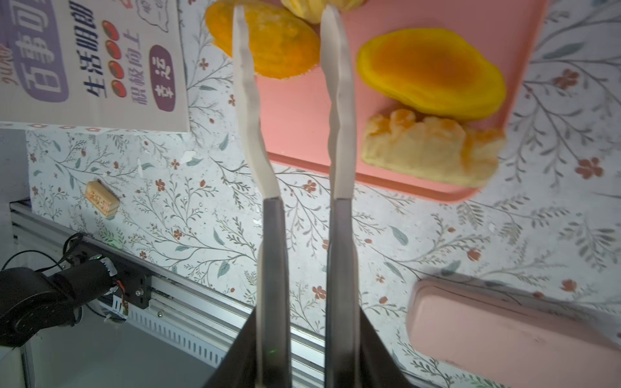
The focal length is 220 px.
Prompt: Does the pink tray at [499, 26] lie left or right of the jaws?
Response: My answer: right.

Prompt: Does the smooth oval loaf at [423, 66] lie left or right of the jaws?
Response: My answer: right.

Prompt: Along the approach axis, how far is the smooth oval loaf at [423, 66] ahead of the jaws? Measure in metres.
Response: The smooth oval loaf at [423, 66]: 0.140 metres.

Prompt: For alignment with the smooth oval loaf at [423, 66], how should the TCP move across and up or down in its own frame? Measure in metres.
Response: It's 0.098 metres to the right and 0.091 metres up in the gripper's frame.

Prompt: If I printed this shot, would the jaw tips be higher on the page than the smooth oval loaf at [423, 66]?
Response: No.

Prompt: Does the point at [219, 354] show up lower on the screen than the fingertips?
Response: Yes.

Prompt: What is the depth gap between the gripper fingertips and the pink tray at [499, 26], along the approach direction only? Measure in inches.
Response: 6.7 inches.

